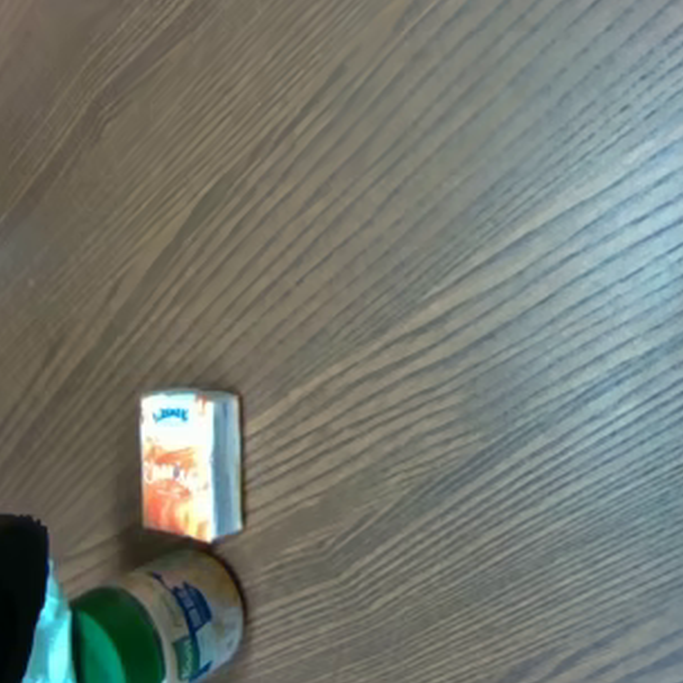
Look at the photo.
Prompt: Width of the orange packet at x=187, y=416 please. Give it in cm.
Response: 5 centimeters

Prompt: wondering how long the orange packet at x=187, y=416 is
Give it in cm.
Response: 8 centimeters

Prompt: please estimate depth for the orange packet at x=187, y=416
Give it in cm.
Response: 38 centimeters

